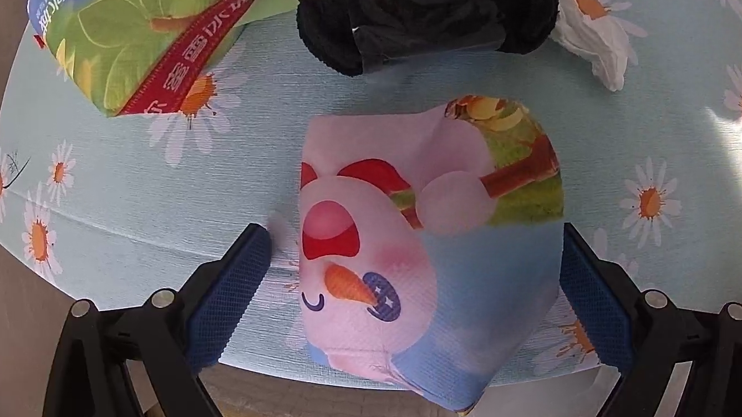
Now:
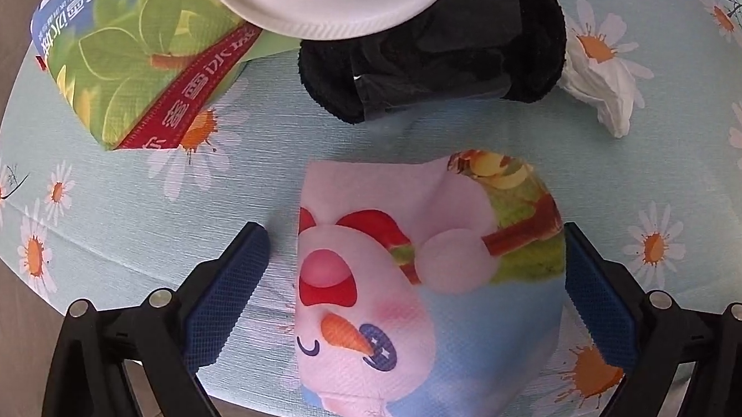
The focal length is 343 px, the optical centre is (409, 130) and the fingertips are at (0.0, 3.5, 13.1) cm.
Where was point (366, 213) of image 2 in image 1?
[366, 162]
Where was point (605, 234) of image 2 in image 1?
[601, 187]
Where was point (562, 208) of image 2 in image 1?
[558, 152]
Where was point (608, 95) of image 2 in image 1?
[602, 50]
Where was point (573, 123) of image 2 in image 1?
[567, 76]
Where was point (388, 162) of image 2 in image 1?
[386, 113]
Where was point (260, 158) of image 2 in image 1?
[260, 118]
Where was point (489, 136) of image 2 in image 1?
[482, 90]
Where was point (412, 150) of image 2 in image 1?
[409, 102]
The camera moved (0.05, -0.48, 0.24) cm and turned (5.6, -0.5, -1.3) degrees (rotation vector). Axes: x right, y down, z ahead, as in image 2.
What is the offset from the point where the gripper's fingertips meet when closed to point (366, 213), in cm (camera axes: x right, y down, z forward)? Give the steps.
Match in image 1: (366, 162)
Lens distortion: too large to triangulate
Depth by eye ≈ 9.0 cm
Right of the camera = (x − centre x) × depth ÷ focal length = (366 − 409) × 9.0 ÷ 343 = -1.1 cm
Down from the camera = (y − centre y) × depth ÷ focal length = (213 − 130) × 9.0 ÷ 343 = 2.2 cm
From the fingertips = (right, down, depth) − fingertips = (-1.1, 2.2, 9.0) − (0.0, 3.5, 13.1) = (-1.1, -1.3, -4.1) cm
Between the fingers? no
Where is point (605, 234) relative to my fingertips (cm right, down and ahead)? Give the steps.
Match in image 1: (601, 187)
Lens distortion: too large to triangulate
Depth by eye ≈ 11.2 cm
Right of the camera ≈ 7.6 cm
Down from the camera ≈ 4.0 cm
From the fingertips = (right, down, depth) − fingertips = (7.6, 4.0, 11.2) − (0.0, 3.5, 13.1) = (7.6, 0.5, -1.9) cm
Between the fingers? no
